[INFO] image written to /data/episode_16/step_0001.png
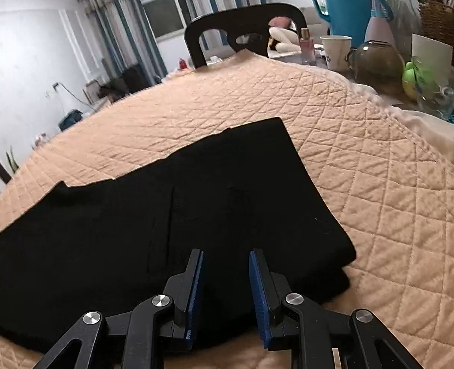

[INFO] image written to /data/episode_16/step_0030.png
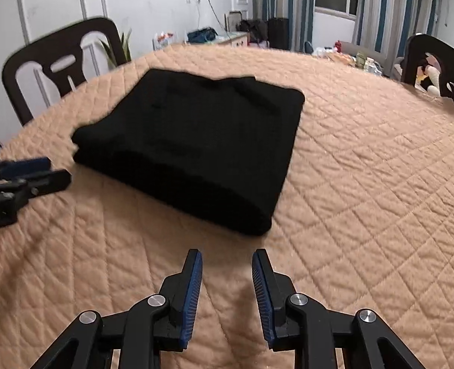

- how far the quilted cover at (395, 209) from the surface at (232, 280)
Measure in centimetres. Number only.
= 14.5
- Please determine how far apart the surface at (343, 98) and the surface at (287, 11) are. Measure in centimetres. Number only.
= 404.7
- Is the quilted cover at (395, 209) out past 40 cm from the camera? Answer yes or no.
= No.
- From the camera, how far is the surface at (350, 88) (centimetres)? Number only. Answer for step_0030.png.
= 33.6
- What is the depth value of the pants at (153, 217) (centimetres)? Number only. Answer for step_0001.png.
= 17.3
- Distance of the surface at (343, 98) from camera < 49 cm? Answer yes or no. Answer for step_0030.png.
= Yes.
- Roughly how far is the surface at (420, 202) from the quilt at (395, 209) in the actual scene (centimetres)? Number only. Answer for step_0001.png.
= 2.7
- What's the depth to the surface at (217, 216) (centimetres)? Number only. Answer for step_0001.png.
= 15.6
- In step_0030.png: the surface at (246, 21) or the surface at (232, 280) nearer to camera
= surface at (232, 280)
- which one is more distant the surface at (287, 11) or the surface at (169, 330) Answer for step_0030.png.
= surface at (287, 11)
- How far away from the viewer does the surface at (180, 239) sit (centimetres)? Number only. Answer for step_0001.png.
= 15.0
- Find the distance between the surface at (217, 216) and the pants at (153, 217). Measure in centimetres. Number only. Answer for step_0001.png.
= 5.5
